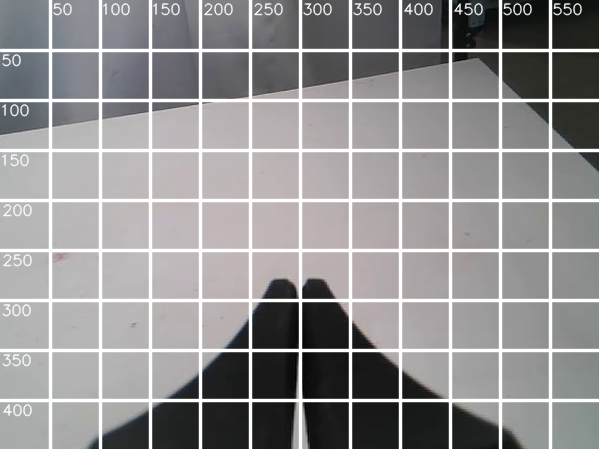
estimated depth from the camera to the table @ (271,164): 0.52 metres
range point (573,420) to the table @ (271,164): 0.35 metres
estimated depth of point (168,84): 0.78 metres
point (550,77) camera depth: 2.10 metres
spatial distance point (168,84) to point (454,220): 0.54 metres
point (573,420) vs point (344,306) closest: Point (573,420)
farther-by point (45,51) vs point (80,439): 0.46 metres
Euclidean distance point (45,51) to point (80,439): 0.66 metres
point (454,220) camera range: 0.41 metres
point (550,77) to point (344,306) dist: 2.12 metres
